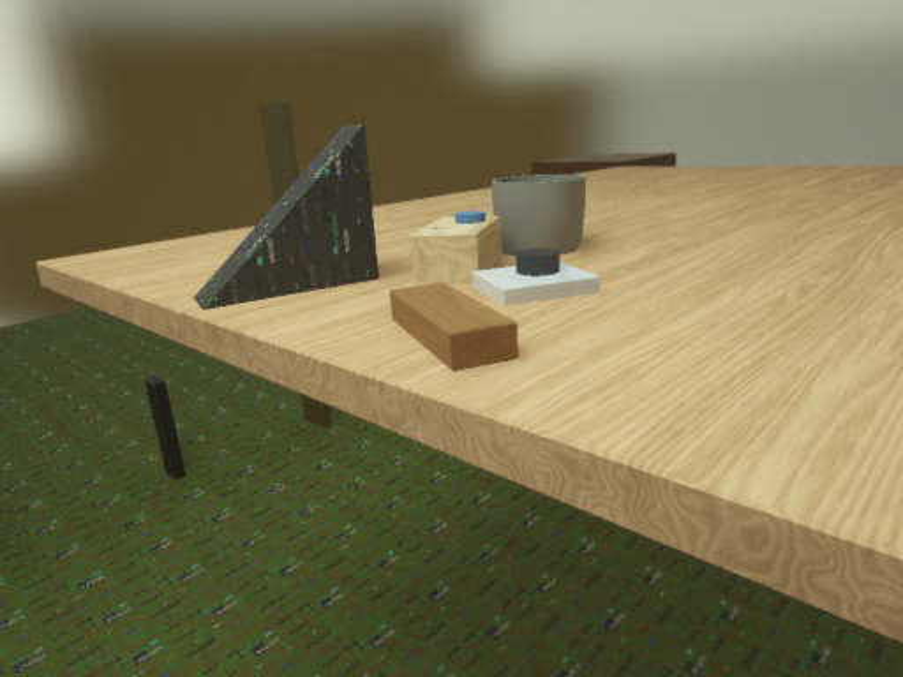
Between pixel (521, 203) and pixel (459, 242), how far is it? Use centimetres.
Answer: 10.6 cm
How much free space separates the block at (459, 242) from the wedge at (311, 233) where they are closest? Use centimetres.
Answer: 3.5 cm
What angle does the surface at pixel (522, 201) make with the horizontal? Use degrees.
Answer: 89 deg
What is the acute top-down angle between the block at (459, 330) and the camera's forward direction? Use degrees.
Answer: 21 deg
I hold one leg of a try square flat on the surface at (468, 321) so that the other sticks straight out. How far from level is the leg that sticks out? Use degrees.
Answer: 88 deg
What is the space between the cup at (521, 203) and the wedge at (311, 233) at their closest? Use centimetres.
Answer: 12.9 cm
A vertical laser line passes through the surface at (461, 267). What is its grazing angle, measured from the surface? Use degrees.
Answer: 0 deg
